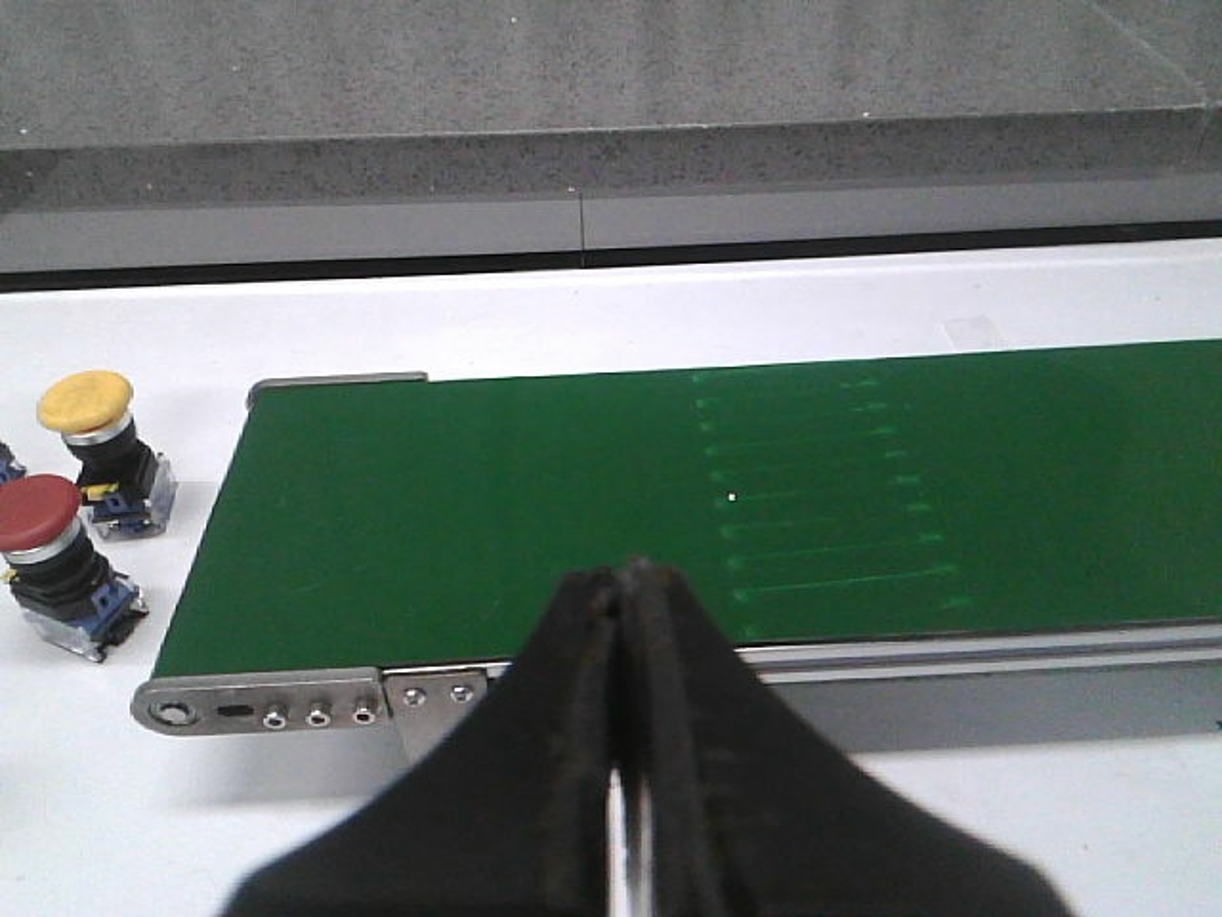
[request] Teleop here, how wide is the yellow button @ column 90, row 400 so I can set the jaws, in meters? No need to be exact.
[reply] 0.04m
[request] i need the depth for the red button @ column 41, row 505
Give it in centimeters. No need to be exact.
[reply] 36cm
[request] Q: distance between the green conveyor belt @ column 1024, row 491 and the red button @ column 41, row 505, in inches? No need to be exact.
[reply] 15in
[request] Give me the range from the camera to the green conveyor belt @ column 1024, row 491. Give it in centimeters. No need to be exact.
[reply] 36cm
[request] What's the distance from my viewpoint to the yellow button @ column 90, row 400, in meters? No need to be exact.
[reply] 0.40m
